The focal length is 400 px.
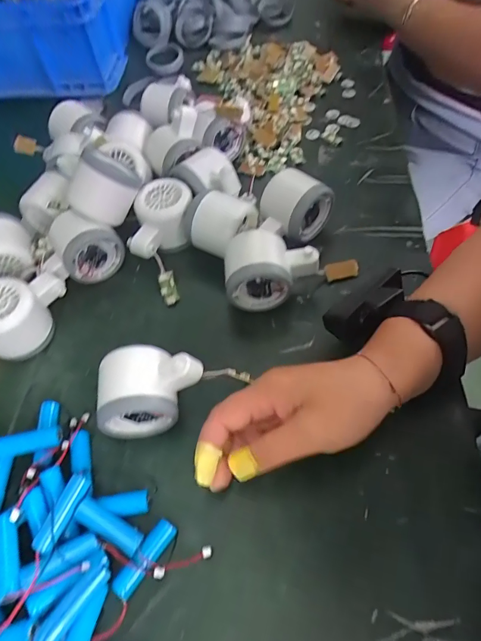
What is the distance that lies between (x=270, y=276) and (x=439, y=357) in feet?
0.474

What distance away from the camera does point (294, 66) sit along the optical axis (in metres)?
0.576

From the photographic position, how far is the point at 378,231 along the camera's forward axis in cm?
41.9

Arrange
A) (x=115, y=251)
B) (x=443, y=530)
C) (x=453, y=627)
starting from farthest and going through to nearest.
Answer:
(x=115, y=251) → (x=443, y=530) → (x=453, y=627)

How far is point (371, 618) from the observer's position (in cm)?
25.2

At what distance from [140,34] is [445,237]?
0.641 m

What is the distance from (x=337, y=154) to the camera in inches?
19.33

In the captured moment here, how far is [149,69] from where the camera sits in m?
0.609

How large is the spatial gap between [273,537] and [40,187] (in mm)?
389

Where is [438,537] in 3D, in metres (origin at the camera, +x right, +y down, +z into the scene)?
(0.134, 0.147, 0.271)

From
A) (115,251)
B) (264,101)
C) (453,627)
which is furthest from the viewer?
(264,101)

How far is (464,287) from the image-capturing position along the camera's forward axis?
303 millimetres

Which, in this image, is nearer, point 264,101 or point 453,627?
point 453,627

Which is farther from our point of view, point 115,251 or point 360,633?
point 115,251

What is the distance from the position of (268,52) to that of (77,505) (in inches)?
25.28

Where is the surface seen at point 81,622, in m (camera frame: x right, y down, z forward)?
(-0.099, 0.188, 0.249)

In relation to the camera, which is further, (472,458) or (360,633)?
(472,458)

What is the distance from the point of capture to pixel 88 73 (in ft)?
1.804

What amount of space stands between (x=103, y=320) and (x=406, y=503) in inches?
11.92

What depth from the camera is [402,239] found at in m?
0.411

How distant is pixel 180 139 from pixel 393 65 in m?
0.359

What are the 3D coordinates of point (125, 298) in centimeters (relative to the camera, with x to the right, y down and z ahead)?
(-11.7, -2.2, 41.0)

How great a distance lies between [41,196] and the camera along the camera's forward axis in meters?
0.410
